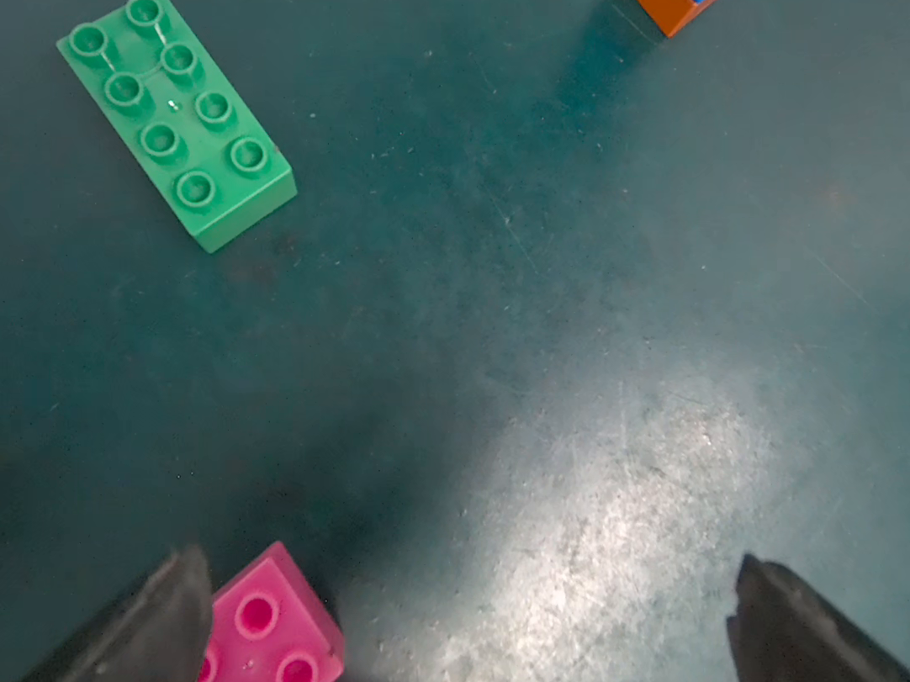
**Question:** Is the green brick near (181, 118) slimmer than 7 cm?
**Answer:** Yes.

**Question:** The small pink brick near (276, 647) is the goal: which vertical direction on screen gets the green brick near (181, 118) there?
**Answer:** Down.

